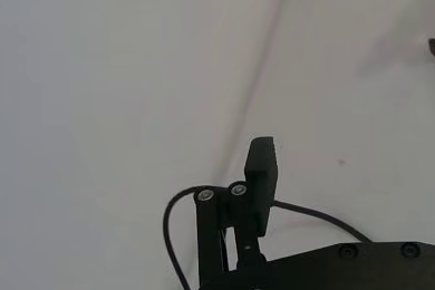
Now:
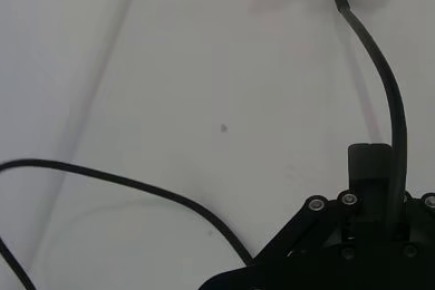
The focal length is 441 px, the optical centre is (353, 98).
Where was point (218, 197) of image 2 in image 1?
[349, 198]
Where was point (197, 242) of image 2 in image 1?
[337, 229]
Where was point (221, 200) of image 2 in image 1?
[352, 199]
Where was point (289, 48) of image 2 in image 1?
[391, 94]
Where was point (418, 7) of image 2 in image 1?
out of view
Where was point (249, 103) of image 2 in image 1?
[365, 133]
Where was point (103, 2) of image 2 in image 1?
[236, 88]
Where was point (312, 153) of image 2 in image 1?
[418, 156]
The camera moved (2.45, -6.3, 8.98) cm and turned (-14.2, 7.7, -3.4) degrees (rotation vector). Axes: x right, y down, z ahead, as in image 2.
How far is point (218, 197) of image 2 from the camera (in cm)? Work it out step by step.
In image 1: (349, 198)
Lens distortion: small
Corrected for the turn = (349, 198) rotated by (14.2, -7.7, 3.4) degrees = (287, 85)
Parallax in y = 85 - 197 = -112 px
Pixels from centre = 85 - 98 = -13 px
Depth = (focal length * move down - pixels from centre * move ahead) / parallax = (441 * (-6.3) - (-13) * 8.98) / (-112) = (-2778.3 - (-116.74)) / (-112) = -2661.56 / (-112) = 23.8 cm
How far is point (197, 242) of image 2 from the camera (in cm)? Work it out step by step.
In image 1: (337, 229)
Lens distortion: small
Corrected for the turn = (337, 229) rotated by (14.2, -7.7, 3.4) degrees = (274, 114)
Parallax in y = 114 - 242 = -128 px
Pixels from centre = 114 - 98 = 16 px
Depth = (focal length * move down - pixels from centre * move ahead) / parallax = (441 * (-6.3) - 16 * 8.98) / (-128) = (-2778.3 - 143.68) / (-128) = -2921.98 / (-128) = 22.8 cm
